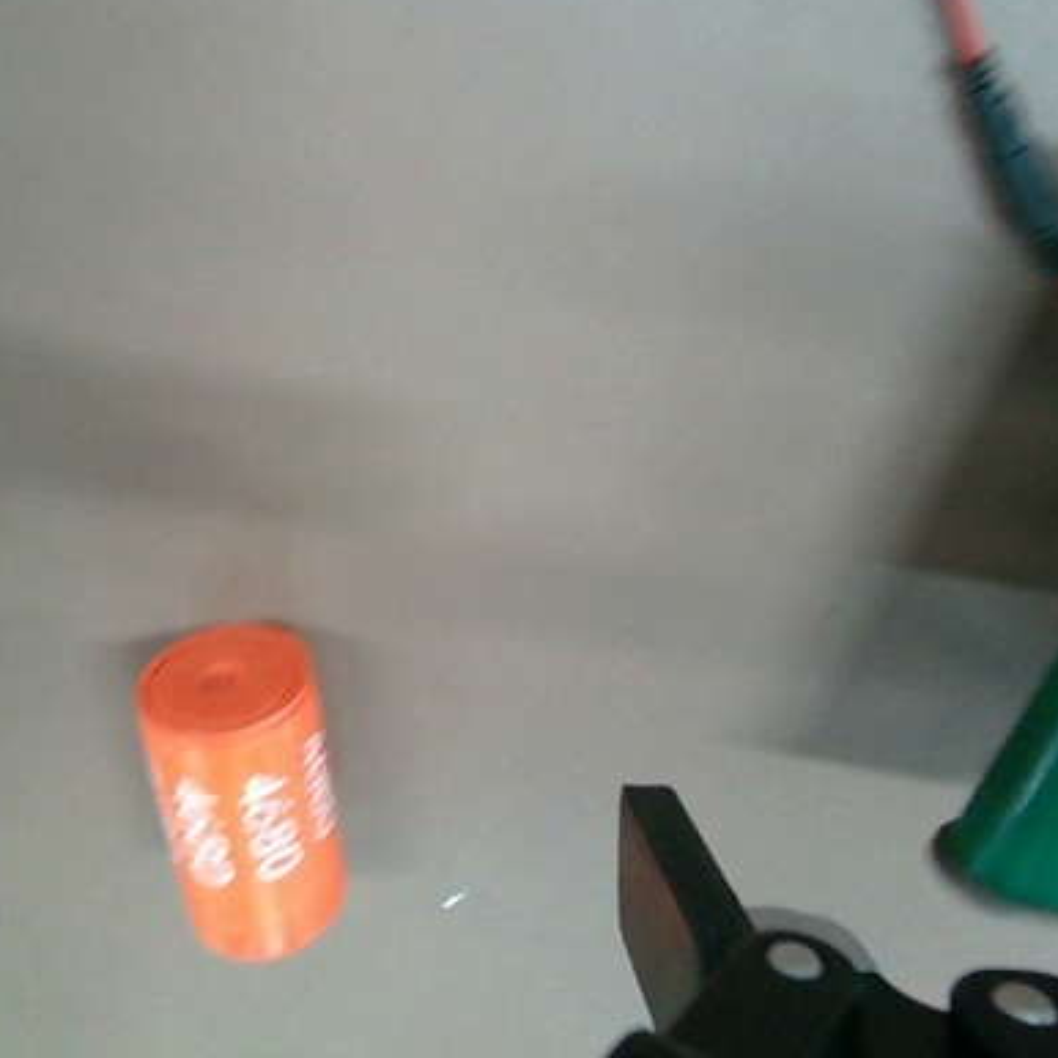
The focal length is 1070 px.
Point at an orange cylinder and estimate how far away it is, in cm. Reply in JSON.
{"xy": [242, 788], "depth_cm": 26.7}
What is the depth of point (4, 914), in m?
0.34
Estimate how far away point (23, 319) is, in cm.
25.4
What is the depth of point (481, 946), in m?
0.36
